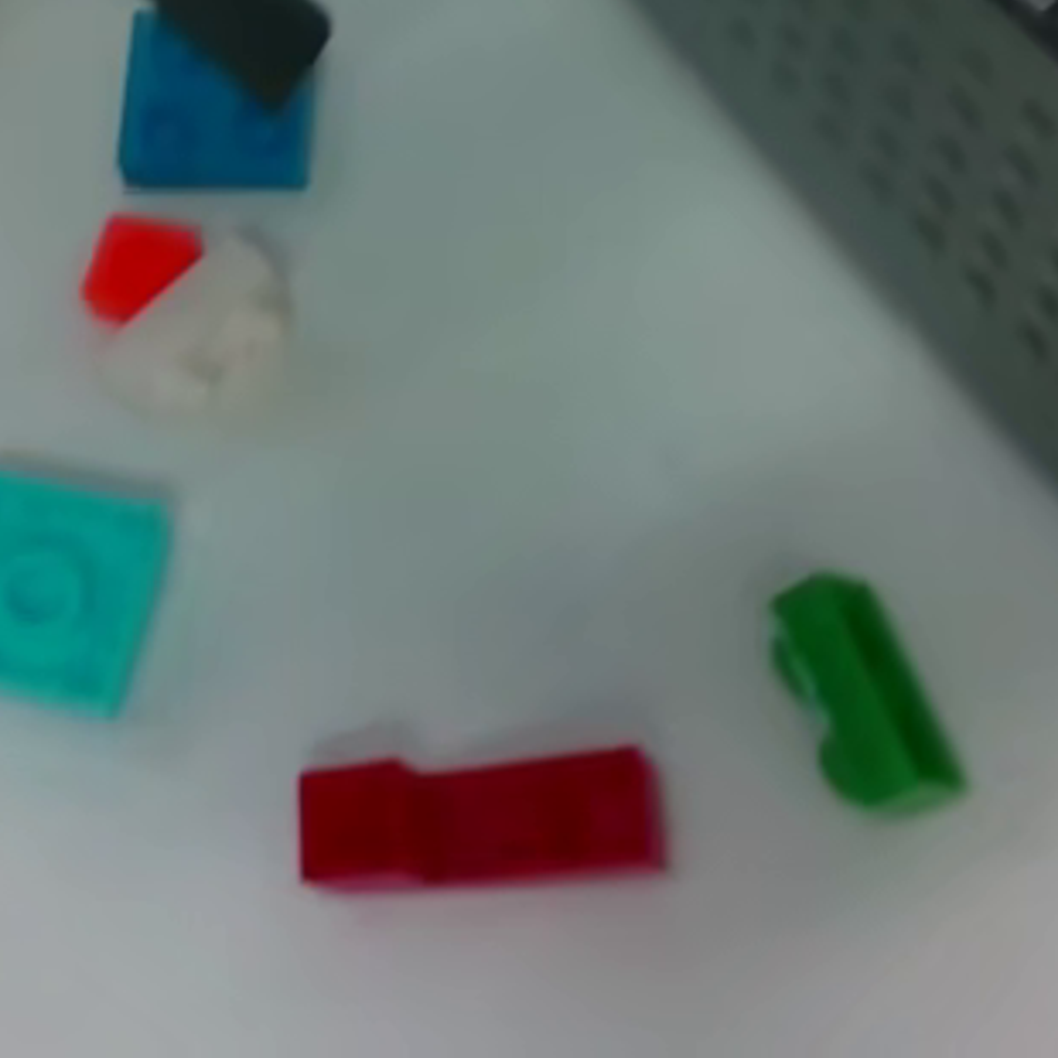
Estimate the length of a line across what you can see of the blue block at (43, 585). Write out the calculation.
Actual size ≈ 3.2 cm
Opposite edges: (13, 689), (73, 486)
Size in the image = √((73 - 13)² + (689 - 486)²) = 212 px
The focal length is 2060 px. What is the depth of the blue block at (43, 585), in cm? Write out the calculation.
Distance = focal length · actual size / size in the image = 2060 · 3.2 / 212 = 31.1 cm
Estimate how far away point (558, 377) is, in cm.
32.3
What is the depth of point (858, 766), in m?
0.28
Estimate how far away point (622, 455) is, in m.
0.32
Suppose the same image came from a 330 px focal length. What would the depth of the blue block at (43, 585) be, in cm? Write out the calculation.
Distance = focal length · actual size / size in the image = 330 · 3.2 / 212 = 5.0 cm
